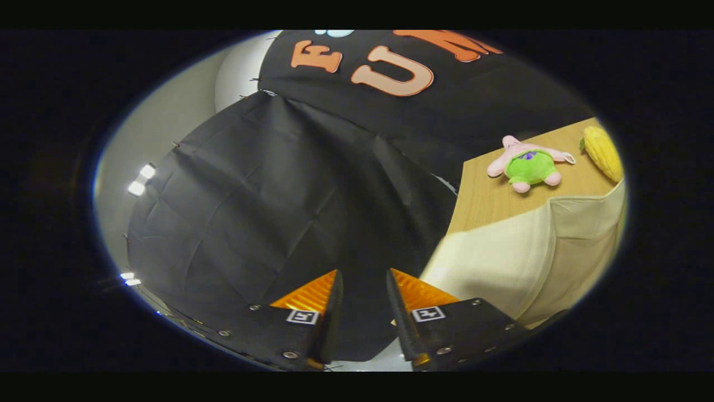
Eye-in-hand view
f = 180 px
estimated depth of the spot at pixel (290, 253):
0.67 meters
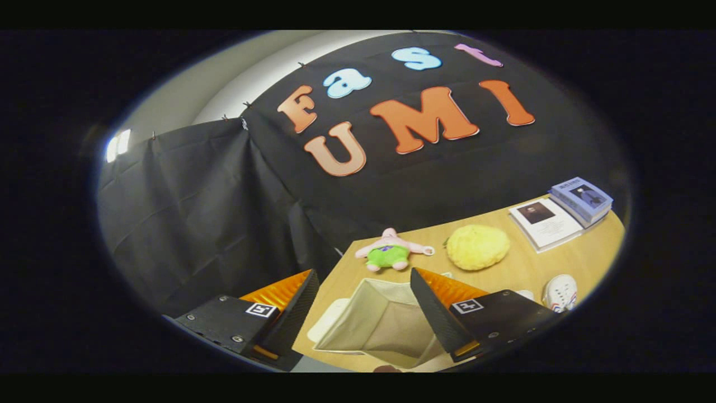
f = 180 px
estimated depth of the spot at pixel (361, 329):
0.30 meters
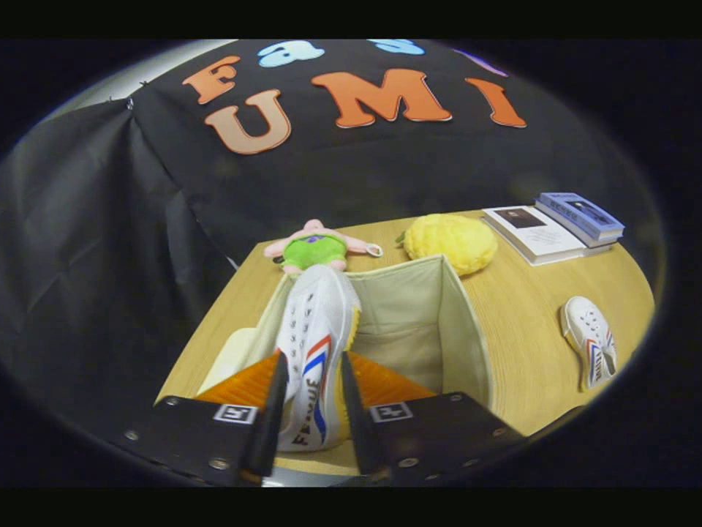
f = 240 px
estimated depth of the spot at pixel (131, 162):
0.52 meters
